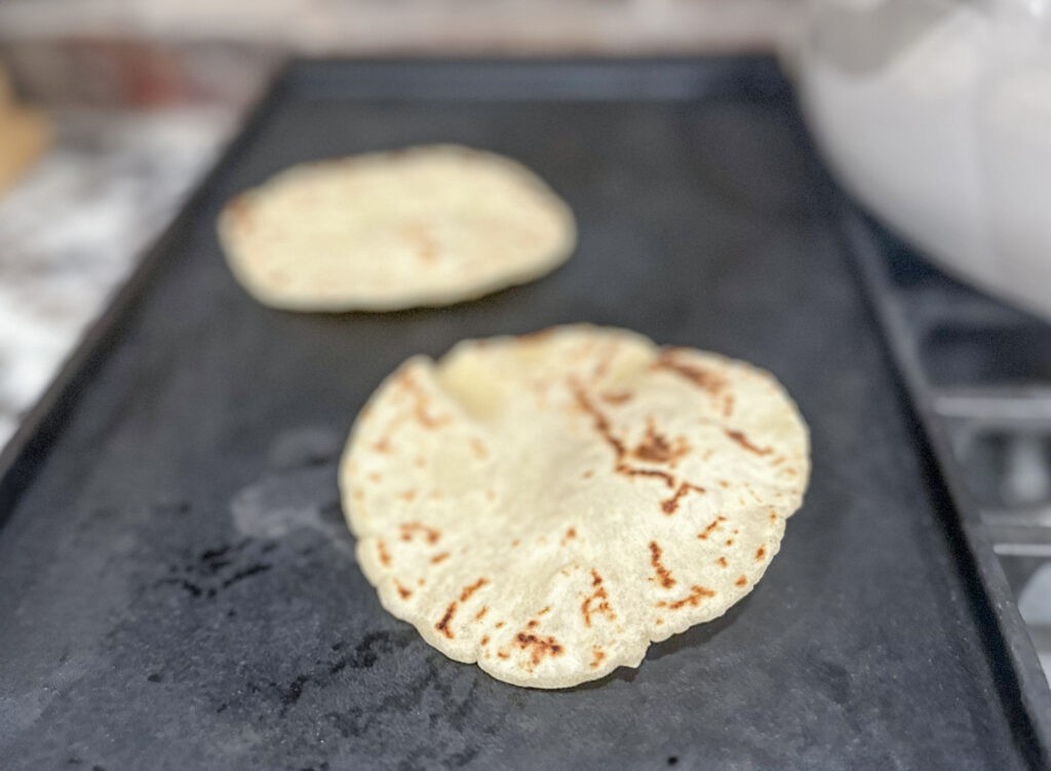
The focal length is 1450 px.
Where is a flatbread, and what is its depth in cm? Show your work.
Location: (570, 496)
Opposite edges: (352, 524), (806, 467)
Apparent span = sqrt((806 - 352)**2 + (524 - 467)**2) = 458 px
Physical span ~ 14.0 cm
Depth = focal length * physical span / apparent span = 1450 * 14.0 / 458 = 44.3 cm
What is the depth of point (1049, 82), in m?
0.435
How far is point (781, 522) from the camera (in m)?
0.427
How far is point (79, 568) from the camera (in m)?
0.436
